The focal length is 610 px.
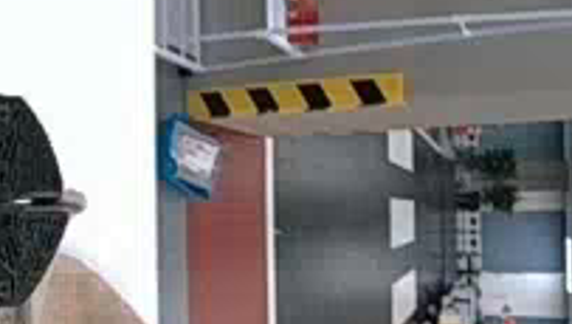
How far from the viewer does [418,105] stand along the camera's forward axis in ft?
7.08

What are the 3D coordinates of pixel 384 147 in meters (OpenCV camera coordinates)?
(1.034, -0.139, 6.490)

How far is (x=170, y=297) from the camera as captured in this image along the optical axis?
6.920 feet

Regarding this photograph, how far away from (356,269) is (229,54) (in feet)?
10.50

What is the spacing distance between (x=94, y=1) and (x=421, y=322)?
8668 millimetres

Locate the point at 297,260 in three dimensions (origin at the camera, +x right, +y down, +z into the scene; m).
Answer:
(0.065, 0.585, 3.580)

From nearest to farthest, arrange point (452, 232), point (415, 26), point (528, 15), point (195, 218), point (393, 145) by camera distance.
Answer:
1. point (528, 15)
2. point (415, 26)
3. point (195, 218)
4. point (393, 145)
5. point (452, 232)

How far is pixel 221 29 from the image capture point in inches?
88.44

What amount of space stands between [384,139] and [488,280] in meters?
8.81

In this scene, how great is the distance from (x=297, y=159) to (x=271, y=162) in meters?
0.48

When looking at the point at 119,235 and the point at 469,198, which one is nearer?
the point at 119,235

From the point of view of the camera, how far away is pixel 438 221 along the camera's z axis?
11.26 meters

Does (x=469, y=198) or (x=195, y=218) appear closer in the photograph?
(x=195, y=218)

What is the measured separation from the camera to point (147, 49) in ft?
1.77

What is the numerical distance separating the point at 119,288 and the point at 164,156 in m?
1.59

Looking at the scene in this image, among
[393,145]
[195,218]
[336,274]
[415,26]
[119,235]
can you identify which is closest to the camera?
[119,235]

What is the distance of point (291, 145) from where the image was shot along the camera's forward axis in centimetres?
355.7

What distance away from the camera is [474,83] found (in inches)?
77.18

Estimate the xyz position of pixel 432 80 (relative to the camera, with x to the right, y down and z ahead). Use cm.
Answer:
(47.1, -26.0, 200.1)

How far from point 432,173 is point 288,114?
8.69m

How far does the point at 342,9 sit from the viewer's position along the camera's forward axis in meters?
2.11

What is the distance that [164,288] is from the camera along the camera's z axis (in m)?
2.09

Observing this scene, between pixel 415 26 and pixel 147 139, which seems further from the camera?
pixel 415 26
